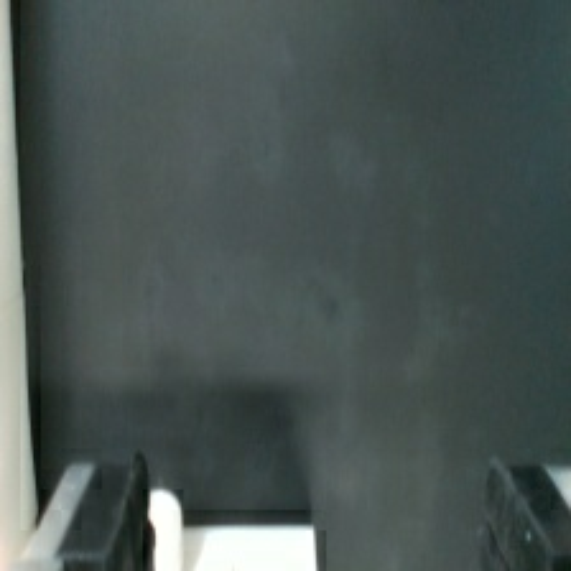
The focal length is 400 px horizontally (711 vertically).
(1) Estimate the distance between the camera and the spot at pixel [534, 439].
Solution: 160 mm.
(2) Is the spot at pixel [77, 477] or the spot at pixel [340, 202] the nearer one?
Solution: The spot at pixel [77, 477].
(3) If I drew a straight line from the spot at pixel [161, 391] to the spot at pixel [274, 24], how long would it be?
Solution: 88 mm.
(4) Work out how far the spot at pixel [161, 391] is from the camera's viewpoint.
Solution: 156 mm.
